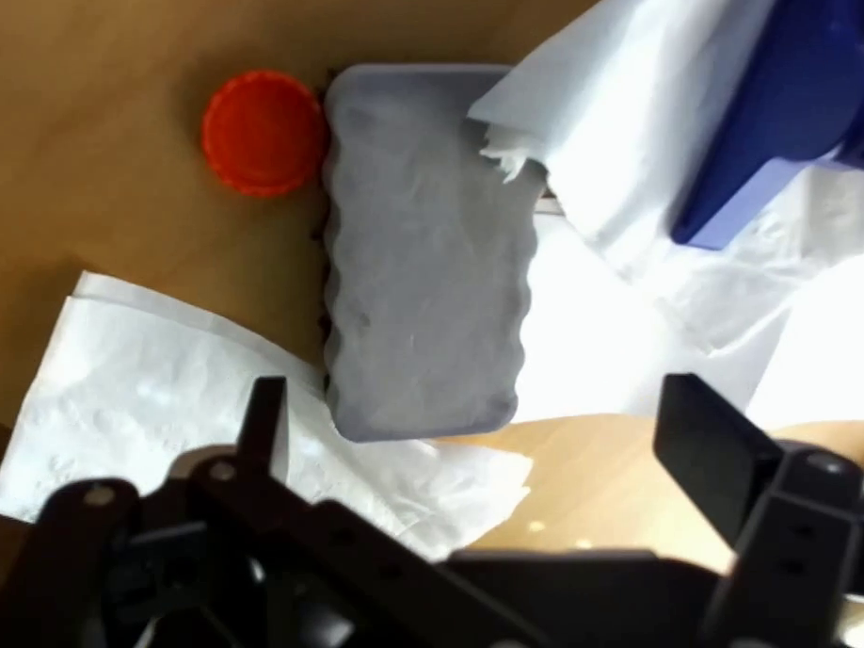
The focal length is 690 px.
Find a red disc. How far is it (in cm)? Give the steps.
Location: (264, 133)
Endpoints: (247, 71), (280, 195)
Size in the image = sqrt((280 - 247)^2 + (195 - 71)^2) = 128 px
Actual size ≈ 3.2 cm
Depth = focal length * actual size / size in the image = 690 * 3.2 / 128 = 17.2 cm
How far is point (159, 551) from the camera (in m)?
0.11
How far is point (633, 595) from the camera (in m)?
0.09
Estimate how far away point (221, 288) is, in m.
0.20
